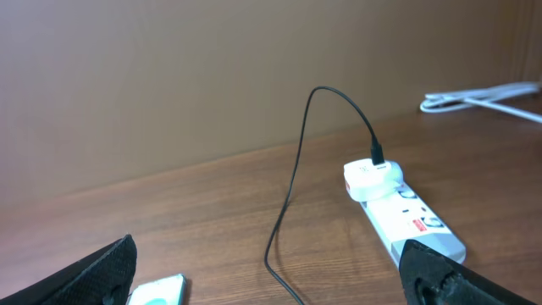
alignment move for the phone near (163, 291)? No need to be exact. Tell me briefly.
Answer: Adjust 13 centimeters left and 21 centimeters down.
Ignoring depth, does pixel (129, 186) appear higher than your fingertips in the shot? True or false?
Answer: True.
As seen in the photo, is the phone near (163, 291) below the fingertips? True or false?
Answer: True.
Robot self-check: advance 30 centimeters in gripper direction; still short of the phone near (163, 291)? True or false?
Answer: false
